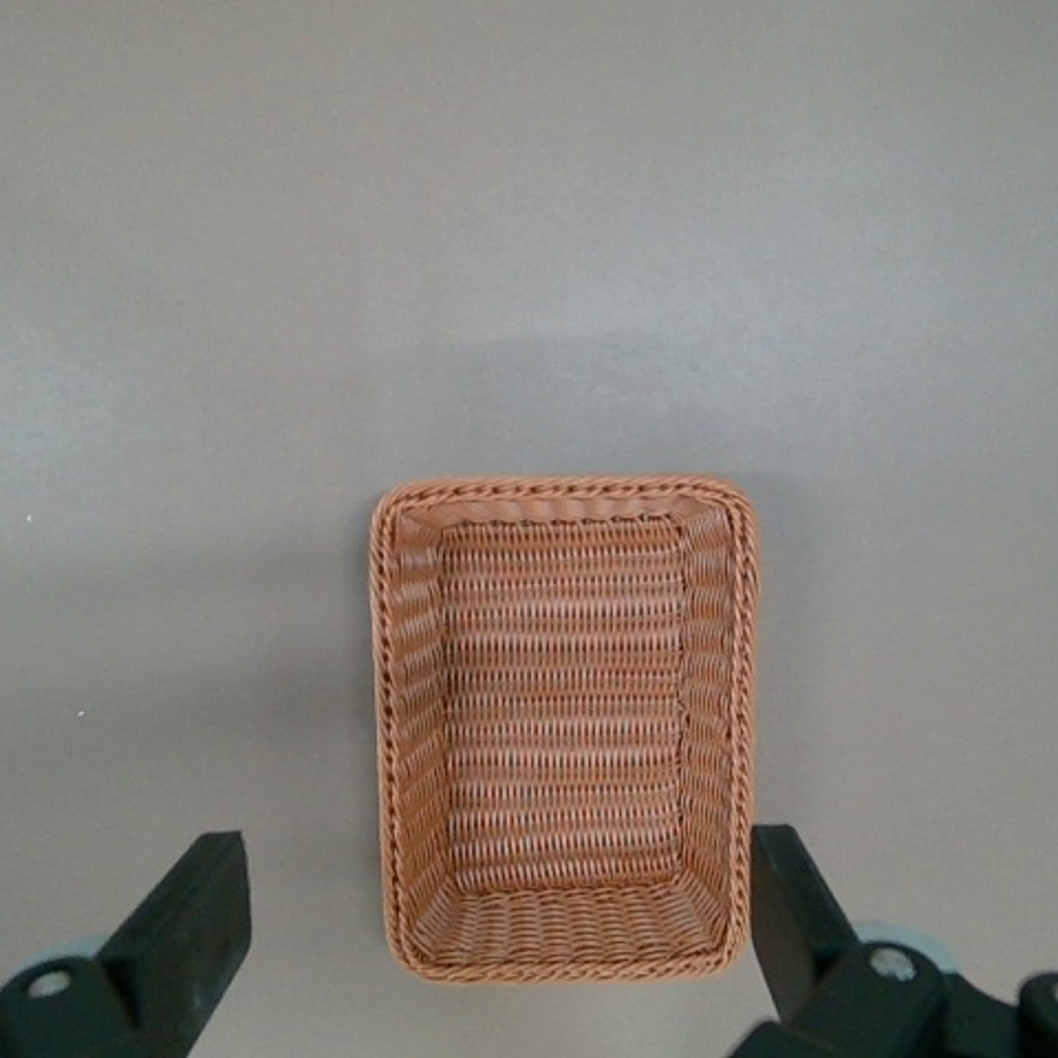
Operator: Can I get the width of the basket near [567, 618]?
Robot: The basket near [567, 618]: about 9.4 inches.
